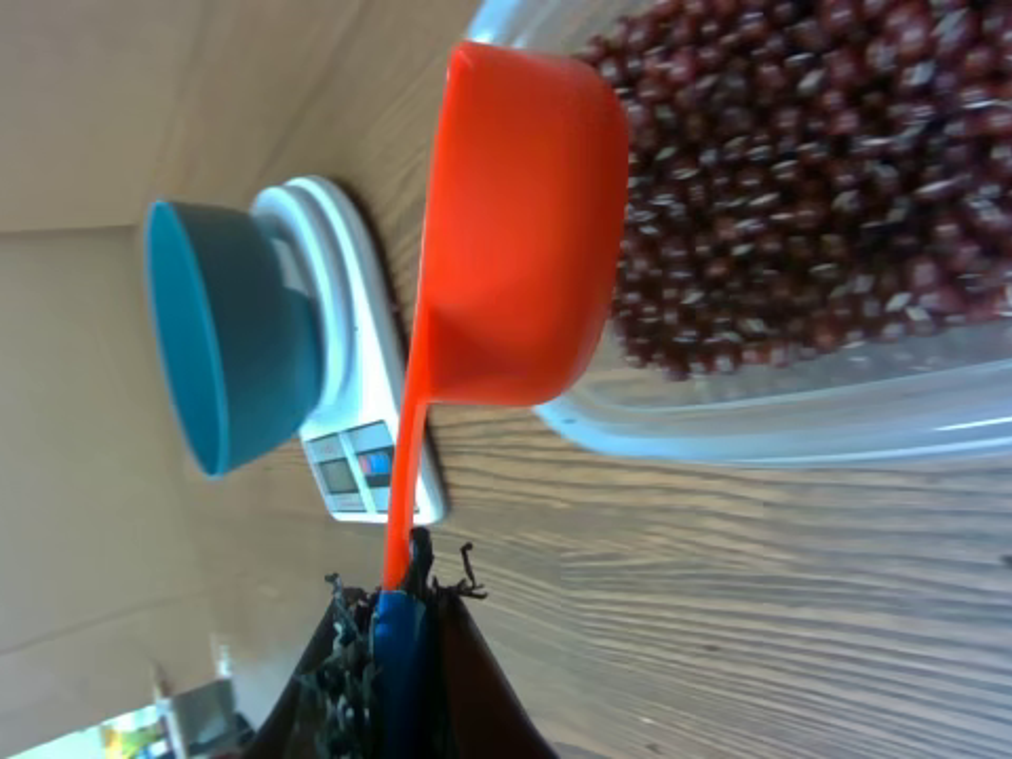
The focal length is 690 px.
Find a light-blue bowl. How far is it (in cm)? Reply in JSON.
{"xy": [237, 327], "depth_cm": 34.3}
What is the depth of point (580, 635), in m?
0.30
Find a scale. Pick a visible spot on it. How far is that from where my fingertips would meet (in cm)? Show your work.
Where the fingertips would meet: at (419, 627), depth ≈ 9.5 cm
Scale: at (306, 213), depth ≈ 38.3 cm
Ahead = object depth - fingertip depth = 38.3 - 9.5 = 28.8 cm
Right of the fingertips ≈ -6.3 cm
Down from the fingertips ≈ -12.6 cm
Total distance = sqrt(ahead^2 + right^2 + down^2) = sqrt(28.8^2 + (-6.3)^2 + (-12.6)^2) = 32.1 cm
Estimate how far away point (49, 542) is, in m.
1.03
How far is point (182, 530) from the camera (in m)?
1.13
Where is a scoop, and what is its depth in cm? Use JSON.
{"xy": [526, 199], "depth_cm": 10.3}
